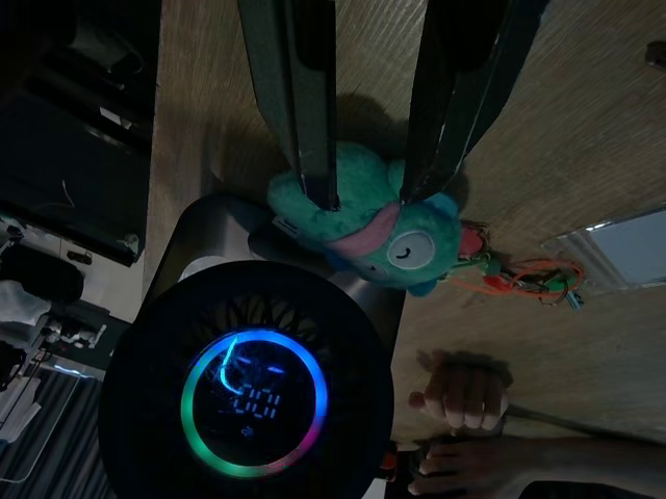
Q: Measure how far the point at column 491, row 237 and the point at column 485, row 317 are from each other. In millimeters, please. No need to be exact.
A: Roughly 107 mm in a straight line.
Q: How far is the point at column 520, row 392 from me, looking through this camera? In millimeters, please. No need to be exact.
A: 443 mm, roughly.
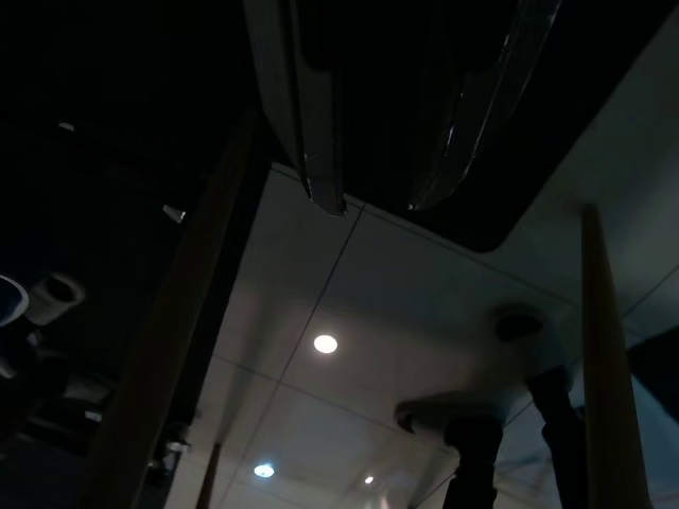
Q: Measure how far the point at column 303, row 374 and the point at column 637, row 432 are from each other. In millimeters, please. No need to be exact.
A: Roughly 788 mm in a straight line.
Q: How far is the point at column 230, row 393 from me, looking through this camera? In millimeters, please. No need to be exact.
A: 1187 mm, roughly.
